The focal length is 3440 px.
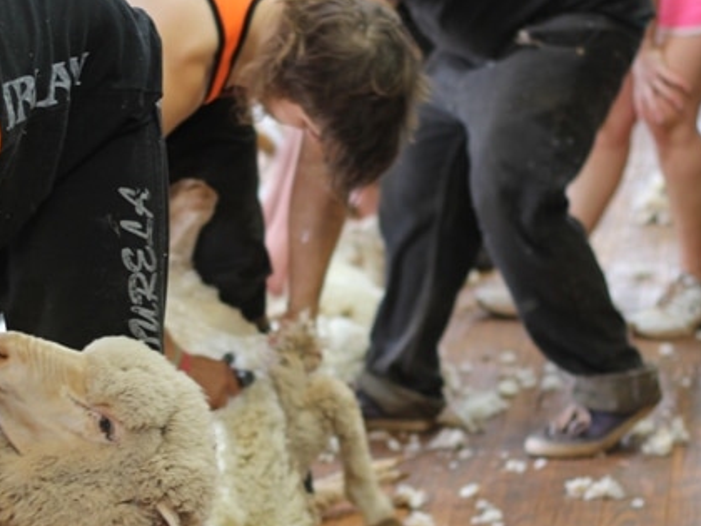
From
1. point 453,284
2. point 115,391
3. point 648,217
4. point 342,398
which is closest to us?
point 115,391

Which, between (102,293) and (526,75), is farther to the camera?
(526,75)

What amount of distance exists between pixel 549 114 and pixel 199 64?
186cm

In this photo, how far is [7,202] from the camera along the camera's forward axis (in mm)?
4068

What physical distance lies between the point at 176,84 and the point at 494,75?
201cm

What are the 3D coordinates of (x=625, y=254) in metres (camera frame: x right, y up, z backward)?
(0.82, 0.02, -10.30)

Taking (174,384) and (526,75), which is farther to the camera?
(526,75)

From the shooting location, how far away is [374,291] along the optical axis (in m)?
8.70

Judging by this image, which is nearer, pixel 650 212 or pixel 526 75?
pixel 526 75

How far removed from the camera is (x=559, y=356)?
7.32 m

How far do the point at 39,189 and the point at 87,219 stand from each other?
114mm

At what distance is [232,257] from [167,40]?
1.23m

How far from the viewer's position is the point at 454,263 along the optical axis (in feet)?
25.0

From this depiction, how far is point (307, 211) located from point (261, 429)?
964 millimetres

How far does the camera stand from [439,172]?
746 centimetres

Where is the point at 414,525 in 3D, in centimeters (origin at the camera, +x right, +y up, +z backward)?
(12, -49, -650)

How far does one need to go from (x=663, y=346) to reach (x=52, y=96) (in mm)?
4856

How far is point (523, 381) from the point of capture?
8.19 meters

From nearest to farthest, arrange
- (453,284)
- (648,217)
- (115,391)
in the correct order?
(115,391)
(453,284)
(648,217)

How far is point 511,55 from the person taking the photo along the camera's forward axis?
6.91 m

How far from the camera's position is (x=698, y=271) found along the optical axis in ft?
29.3

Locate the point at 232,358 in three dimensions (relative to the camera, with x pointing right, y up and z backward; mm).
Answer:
(-202, -164, -5914)

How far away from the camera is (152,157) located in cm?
434
